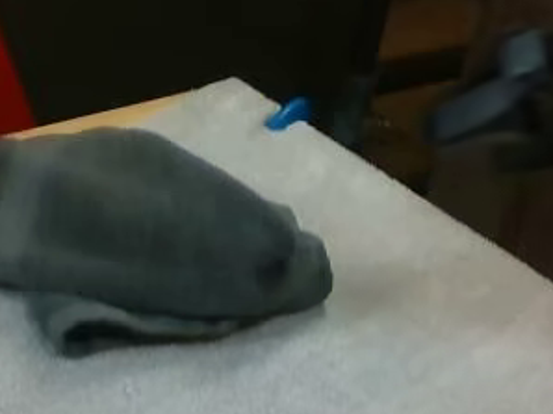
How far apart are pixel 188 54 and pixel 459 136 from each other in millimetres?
754

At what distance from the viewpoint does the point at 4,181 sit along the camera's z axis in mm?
664

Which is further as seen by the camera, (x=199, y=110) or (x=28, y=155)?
(x=199, y=110)

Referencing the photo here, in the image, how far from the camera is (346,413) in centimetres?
63.7

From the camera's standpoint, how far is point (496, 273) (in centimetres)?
76.7

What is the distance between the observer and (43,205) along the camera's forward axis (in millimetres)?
647

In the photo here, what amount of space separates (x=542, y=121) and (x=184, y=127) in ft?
1.219

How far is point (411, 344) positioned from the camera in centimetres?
69.4

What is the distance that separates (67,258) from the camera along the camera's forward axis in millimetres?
665

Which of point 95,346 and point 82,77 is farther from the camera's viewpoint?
point 82,77

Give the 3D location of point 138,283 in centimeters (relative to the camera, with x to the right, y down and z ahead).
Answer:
(-8.0, 4.4, 65.2)

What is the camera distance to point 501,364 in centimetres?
69.1

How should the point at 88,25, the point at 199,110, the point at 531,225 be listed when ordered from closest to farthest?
the point at 199,110 < the point at 88,25 < the point at 531,225

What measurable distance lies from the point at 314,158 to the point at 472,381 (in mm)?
243

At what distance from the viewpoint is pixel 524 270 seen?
77.5 cm

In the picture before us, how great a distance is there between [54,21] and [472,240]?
1.707 feet

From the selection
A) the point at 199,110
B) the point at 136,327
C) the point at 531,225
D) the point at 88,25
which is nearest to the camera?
the point at 136,327

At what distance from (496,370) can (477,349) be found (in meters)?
0.019

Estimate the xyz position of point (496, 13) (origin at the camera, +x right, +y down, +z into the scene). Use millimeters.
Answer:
(290, -253, 1536)

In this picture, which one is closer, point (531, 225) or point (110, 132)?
point (110, 132)

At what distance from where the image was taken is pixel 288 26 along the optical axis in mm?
1360

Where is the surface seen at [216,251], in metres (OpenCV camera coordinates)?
(-0.036, 0.026, 0.668)

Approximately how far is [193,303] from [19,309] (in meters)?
0.105
